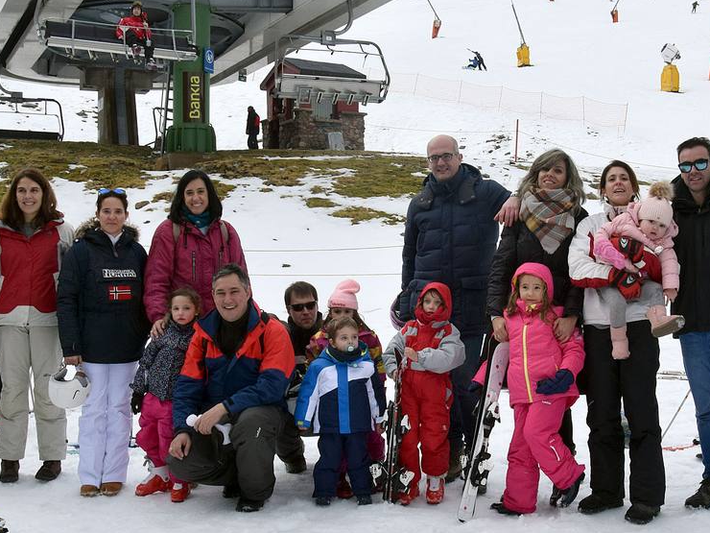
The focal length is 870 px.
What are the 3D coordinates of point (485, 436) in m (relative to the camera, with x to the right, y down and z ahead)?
(0.65, 0.85, 4.38)

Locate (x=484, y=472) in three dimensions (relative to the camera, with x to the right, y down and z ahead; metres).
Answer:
(0.64, 1.02, 4.32)

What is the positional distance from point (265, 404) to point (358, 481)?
0.64 m

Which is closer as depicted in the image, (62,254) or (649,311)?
(649,311)

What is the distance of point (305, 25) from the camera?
709 inches

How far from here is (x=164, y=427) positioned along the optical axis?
473cm

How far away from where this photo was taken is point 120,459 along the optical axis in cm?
481

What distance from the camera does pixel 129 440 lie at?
4.87 meters

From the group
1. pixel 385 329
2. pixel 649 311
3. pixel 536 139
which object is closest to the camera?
pixel 649 311

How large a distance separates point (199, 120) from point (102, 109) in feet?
15.8

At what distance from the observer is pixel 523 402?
436 cm

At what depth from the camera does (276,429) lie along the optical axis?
4.51 m

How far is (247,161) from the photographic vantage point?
1544cm

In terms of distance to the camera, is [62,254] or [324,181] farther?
[324,181]

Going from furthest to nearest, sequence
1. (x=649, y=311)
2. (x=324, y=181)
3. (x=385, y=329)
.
(x=324, y=181) → (x=385, y=329) → (x=649, y=311)

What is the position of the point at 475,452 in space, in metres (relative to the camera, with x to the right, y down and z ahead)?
(0.60, 0.93, 4.35)

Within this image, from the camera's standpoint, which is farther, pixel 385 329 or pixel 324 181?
pixel 324 181

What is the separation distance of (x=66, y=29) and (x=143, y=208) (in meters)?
3.64

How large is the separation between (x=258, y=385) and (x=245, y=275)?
0.61 m

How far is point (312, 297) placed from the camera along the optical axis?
5.35 meters

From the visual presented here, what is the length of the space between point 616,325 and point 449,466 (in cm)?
138

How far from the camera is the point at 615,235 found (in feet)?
13.7

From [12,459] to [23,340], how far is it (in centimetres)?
66
